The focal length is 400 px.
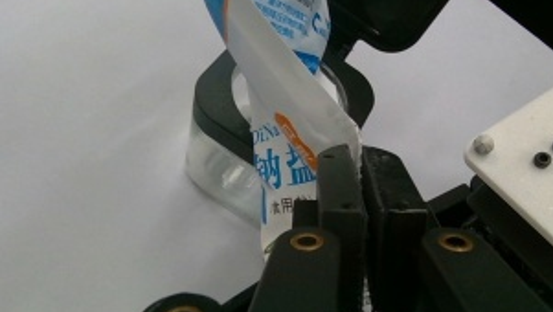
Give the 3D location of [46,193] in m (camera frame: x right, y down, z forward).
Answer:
(-0.120, 0.020, 0.221)

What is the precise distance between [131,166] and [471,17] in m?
0.355

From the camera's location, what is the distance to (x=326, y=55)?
20.6 centimetres

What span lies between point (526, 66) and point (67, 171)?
41.1 centimetres

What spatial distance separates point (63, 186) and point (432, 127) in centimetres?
25.9

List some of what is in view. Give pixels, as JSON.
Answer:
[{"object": "clear jar", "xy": [219, 162]}]

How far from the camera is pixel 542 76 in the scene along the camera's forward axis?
385 millimetres

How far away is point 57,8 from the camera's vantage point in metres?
0.277

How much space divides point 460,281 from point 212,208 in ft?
0.628

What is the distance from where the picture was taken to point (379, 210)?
8.0cm

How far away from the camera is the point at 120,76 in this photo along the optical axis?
265 mm

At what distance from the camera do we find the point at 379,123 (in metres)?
0.302

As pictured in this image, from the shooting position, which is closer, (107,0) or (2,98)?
(2,98)

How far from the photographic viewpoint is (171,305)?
61 millimetres

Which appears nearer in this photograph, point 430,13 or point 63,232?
point 430,13

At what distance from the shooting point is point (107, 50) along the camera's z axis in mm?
271

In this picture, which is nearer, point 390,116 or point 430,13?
point 430,13

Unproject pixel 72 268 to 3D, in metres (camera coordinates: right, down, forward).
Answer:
(-0.101, 0.057, 0.207)
